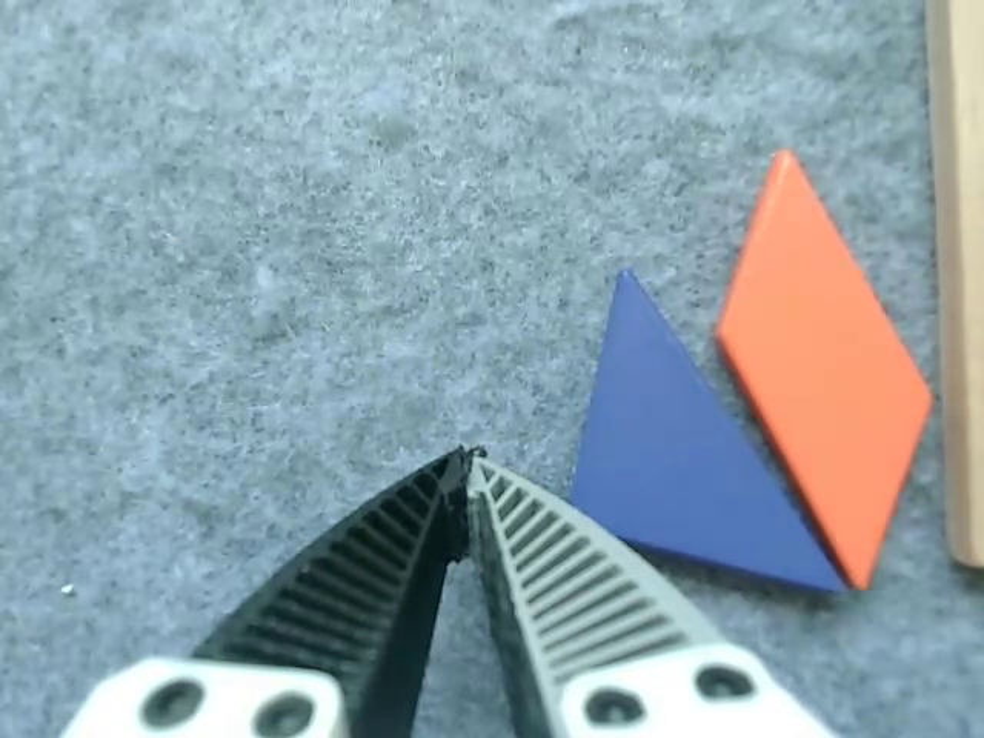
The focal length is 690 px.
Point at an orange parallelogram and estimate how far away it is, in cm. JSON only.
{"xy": [832, 380], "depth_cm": 11.4}
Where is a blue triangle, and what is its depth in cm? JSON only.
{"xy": [671, 475], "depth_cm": 11.7}
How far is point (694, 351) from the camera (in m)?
0.126
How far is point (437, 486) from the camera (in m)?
0.116
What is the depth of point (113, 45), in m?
0.147
